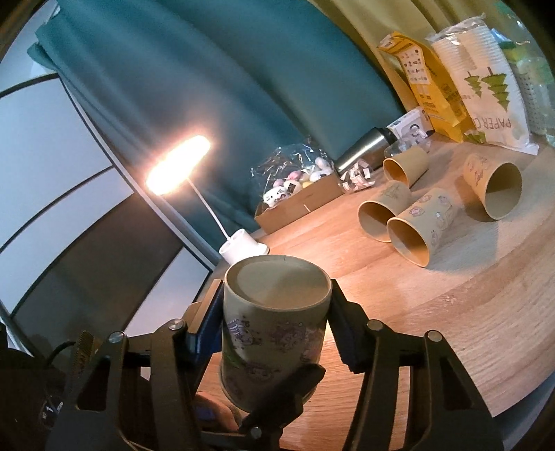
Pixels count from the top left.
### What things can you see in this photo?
There are floral paper cups, a lit lamp, a box of small toys, a dark metallic cylinder, a yellow package and a bag of cups on a wooden table, with curtains behind.

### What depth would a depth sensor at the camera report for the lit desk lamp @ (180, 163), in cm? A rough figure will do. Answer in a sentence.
The z-distance from the camera to the lit desk lamp @ (180, 163) is 42cm.

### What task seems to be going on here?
Picking up or handling paper cups

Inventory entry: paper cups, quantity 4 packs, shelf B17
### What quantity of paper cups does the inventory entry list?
4 packs

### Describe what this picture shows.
A black gripper is around a patterned paper cup above a wooden table, with more cups lying on their sides, packages and a lit lamp in front of teal and tan curtains.

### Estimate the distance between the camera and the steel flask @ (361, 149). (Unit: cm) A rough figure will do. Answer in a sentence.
The image puts the steel flask @ (361, 149) at a depth of 51cm.

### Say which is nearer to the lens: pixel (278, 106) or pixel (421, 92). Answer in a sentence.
Comparing how far pixel (278, 106) and pixel (421, 92) are from the camera, the nearer is pixel (421, 92).

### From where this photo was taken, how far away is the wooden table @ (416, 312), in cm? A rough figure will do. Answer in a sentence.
The distance from the camera to the wooden table @ (416, 312) is 19cm.

